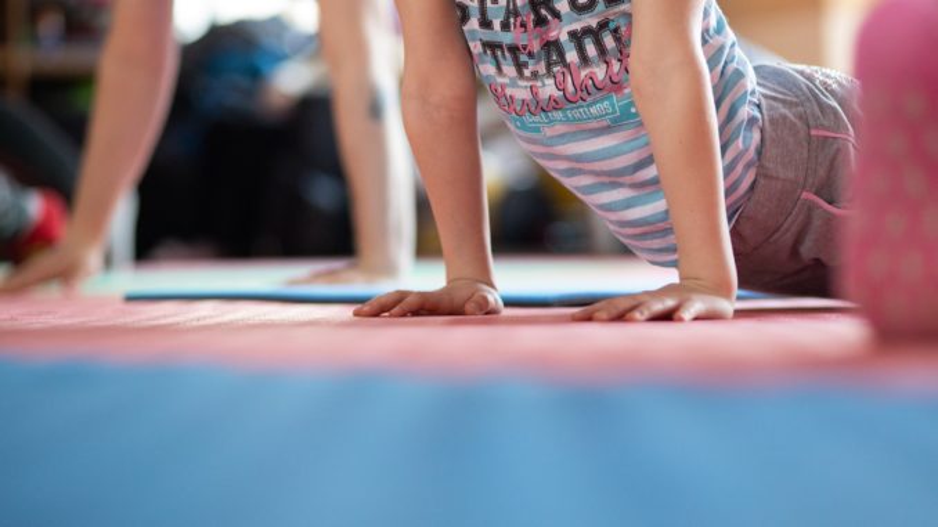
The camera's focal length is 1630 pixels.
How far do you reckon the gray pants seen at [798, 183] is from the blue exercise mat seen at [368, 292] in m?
Approximately 0.42 meters

